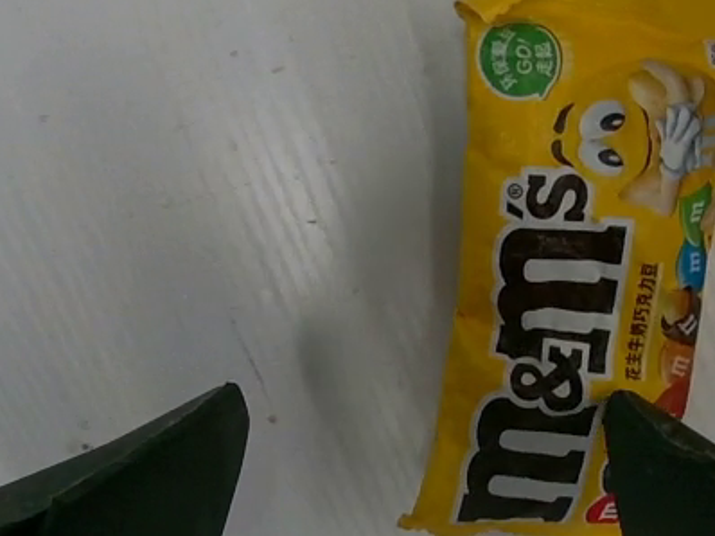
the yellow packet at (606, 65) side relative to gripper (left/right): right
the yellow packet offset from the fingertips along pointing direction (millimeters): 42
